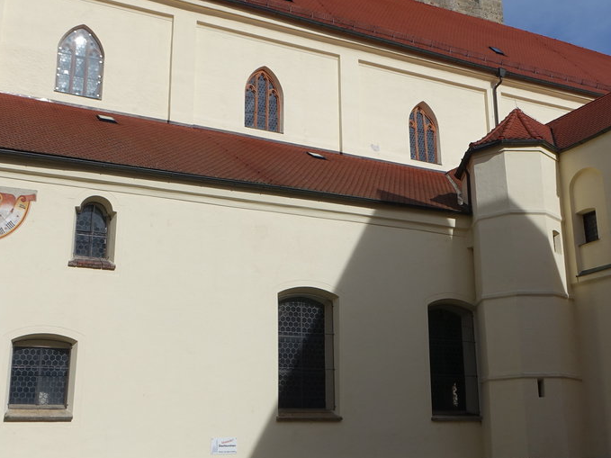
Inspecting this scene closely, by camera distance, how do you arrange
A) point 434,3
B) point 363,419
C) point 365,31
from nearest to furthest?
1. point 363,419
2. point 365,31
3. point 434,3

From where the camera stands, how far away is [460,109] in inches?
760

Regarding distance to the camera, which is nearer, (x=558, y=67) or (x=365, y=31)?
(x=365, y=31)

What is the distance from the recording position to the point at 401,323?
14.8 metres

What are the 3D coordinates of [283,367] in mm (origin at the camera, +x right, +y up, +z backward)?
(-365, -2273, -13950)

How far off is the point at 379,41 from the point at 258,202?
6236 mm

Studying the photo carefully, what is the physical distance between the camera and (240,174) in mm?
14175

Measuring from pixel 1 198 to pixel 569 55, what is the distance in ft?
57.3

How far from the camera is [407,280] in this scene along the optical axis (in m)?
15.1

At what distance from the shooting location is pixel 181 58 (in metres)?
16.5

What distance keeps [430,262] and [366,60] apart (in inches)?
215

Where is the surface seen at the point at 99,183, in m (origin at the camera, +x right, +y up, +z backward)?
(-3.14, 0.71, -12.90)

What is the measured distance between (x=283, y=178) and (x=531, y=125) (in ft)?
16.6

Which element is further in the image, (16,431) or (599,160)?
(599,160)

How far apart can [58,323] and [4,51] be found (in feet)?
18.6

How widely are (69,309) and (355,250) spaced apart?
5.01 m

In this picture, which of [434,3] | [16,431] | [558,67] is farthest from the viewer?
[434,3]

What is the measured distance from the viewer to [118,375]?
1230 centimetres

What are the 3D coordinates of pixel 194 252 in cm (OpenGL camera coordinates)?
(-174, -36, -1334)

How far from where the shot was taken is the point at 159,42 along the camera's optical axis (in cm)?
1651

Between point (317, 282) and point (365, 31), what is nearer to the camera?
point (317, 282)

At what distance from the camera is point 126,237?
12.9m

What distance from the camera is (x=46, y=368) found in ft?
39.9
